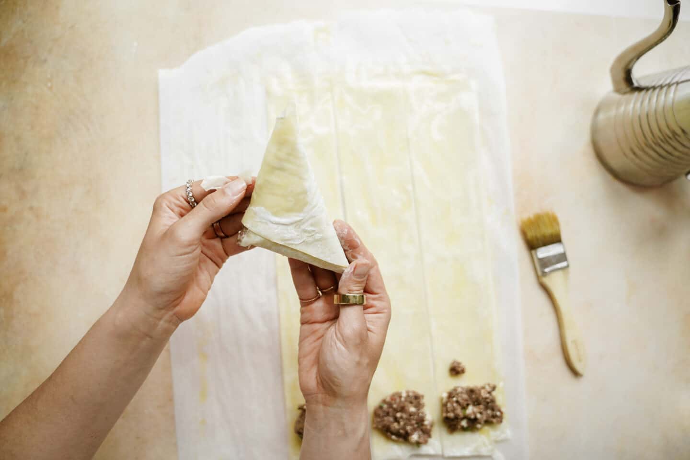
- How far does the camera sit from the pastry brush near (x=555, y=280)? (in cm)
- 60.6 cm
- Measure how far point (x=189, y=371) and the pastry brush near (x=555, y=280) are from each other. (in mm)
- 432 mm
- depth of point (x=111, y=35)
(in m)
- 0.619 m
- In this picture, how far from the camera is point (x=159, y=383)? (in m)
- 0.586 m
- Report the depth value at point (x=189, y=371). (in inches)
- 22.6 in
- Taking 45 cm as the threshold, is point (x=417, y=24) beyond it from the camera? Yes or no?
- yes
